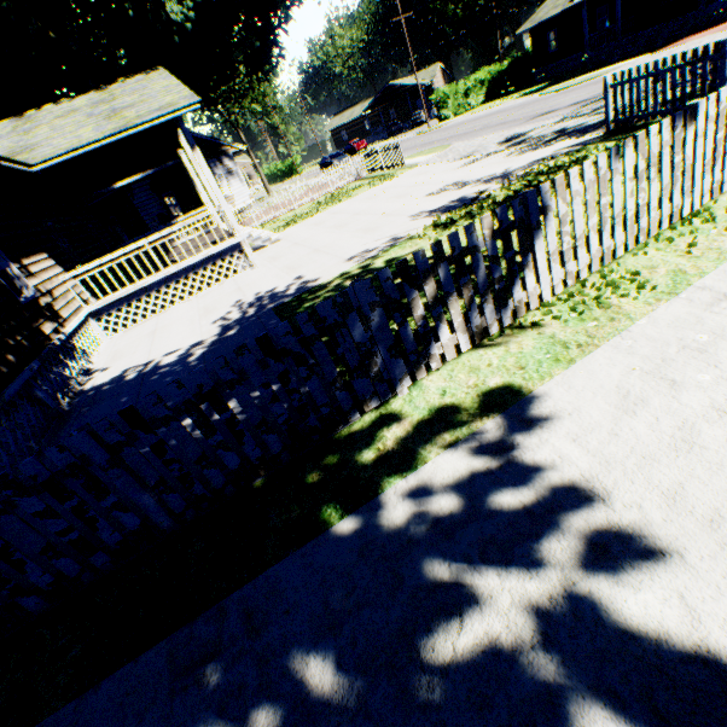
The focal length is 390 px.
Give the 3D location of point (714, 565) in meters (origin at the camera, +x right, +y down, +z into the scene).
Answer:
(1.76, 1.01, 1.93)

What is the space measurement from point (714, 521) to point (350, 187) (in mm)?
22539

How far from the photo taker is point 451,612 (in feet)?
7.22

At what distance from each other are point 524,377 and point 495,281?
42.2 inches

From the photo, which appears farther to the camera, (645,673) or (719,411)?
(719,411)

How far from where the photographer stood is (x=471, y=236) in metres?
3.69

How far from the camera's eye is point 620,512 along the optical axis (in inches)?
90.5

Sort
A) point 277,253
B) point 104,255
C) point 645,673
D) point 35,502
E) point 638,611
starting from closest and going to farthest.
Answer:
point 645,673, point 638,611, point 35,502, point 277,253, point 104,255

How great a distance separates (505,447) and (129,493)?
310 cm

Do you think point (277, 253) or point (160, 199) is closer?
point (277, 253)

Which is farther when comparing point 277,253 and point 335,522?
point 277,253

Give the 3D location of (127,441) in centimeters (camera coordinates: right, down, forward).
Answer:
(-188, 62, 311)

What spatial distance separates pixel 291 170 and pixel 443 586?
72.5 m

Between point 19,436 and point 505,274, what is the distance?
7.82m

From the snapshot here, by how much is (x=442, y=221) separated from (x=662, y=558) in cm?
819

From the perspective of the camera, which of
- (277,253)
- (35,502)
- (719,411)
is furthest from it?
(277,253)

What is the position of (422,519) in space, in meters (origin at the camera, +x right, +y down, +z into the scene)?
(0.42, 1.11, 2.76)

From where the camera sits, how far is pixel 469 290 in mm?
3901

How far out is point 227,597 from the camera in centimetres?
283

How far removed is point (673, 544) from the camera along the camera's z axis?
207 centimetres

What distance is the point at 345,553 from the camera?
2.76 meters

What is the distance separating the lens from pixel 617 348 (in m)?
3.43

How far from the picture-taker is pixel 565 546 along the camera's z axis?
226cm
